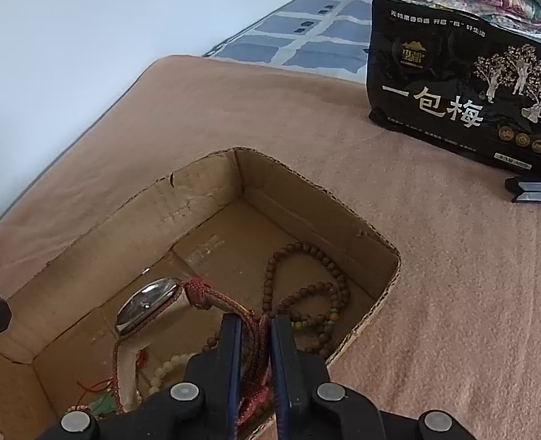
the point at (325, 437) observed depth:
6.7 cm
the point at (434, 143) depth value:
36.2 cm
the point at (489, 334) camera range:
22.1 cm
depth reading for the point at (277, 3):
78.1 cm
